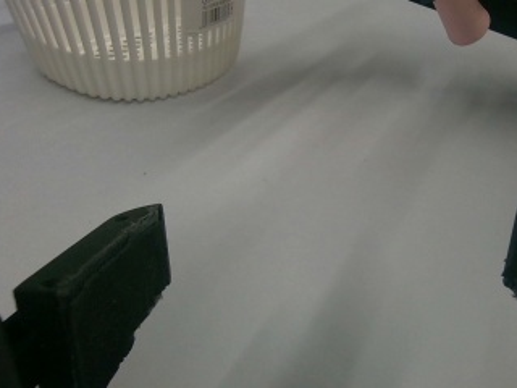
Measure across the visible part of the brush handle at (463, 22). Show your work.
Physical span ≈ 3.2 cm
Edge pixels: (443, 22), (488, 22)
Span in pixels = 488 - 443 = 45 px
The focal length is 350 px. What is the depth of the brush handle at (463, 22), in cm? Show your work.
Depth = focal length · physical span / span in pixels = 350 · 3.2 / 45 = 24.9 cm
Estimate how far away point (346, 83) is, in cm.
31.0
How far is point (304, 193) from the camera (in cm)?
20.8
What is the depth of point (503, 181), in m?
0.256
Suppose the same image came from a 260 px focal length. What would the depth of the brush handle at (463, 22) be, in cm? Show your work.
Depth = focal length · physical span / span in pixels = 260 · 3.2 / 45 = 18.5 cm
